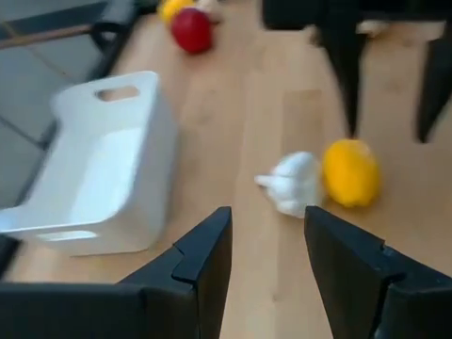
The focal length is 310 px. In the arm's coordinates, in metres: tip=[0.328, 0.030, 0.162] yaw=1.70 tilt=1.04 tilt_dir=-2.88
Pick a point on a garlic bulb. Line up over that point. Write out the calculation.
Garlic bulb: at (292, 183)
Where the gripper would land: (300, 328)
Gap right in the picture: about 0.008 m, after correcting for the viewing angle (in raw pixels, the point is left of the landing spot)
Gap up in the picture: about 0.103 m
Picture right, in the arm's axes = (cos(yaw), sin(yaw)) = (cos(1.70), sin(1.70)) = (-0.129, 0.992)
Picture up, in the arm's axes = (-sin(yaw), cos(yaw)) = (-0.992, -0.129)
Move = gap right * picture right + gap up * picture up = 0.008 * (-0.129, 0.992) + 0.103 * (-0.992, -0.129) = (-0.103, -0.005) m
New position = tip + move = (0.328, 0.030) + (-0.103, -0.005) = (0.225, 0.025) m
Length of the move = sqrt((-0.103)^2 + (-0.005)^2) = 0.103 m
Lined up already (within 0.02 m)? 0.103 >= 0.02, so no
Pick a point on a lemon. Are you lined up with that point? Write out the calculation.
Lemon: at (350, 169)
Where the gripper would land: (300, 328)
Gap right in the picture: about 0.059 m
Gap up in the picture: about 0.114 m
Picture right, in the arm's axes = (cos(yaw), sin(yaw)) = (cos(1.70), sin(1.70)) = (-0.129, 0.992)
Picture up, in the arm's axes = (-sin(yaw), cos(yaw)) = (-0.992, -0.129)
Move = gap right * picture right + gap up * picture up = 0.059 * (-0.129, 0.992) + 0.114 * (-0.992, -0.129) = (-0.121, 0.044) m
New position = tip + move = (0.328, 0.030) + (-0.121, 0.044) = (0.207, 0.074) m
Length of the move = sqrt((-0.121)^2 + 0.044^2) = 0.129 m
Lined up (within 0.02 m)? 0.129 >= 0.02, so no
